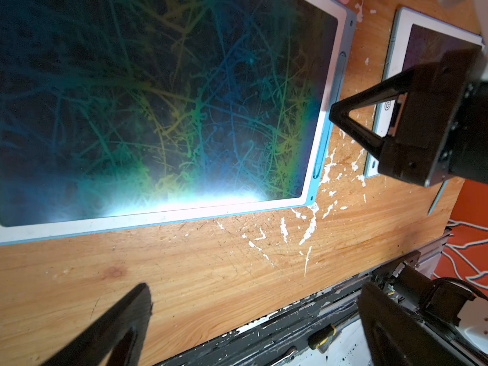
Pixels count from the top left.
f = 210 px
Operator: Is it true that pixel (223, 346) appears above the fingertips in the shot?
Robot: no
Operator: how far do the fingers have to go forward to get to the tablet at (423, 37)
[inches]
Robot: ~9.7 inches
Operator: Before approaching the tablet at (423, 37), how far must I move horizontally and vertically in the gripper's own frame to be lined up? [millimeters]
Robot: right by 218 millimeters; up by 121 millimeters
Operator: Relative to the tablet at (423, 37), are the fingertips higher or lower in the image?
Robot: lower
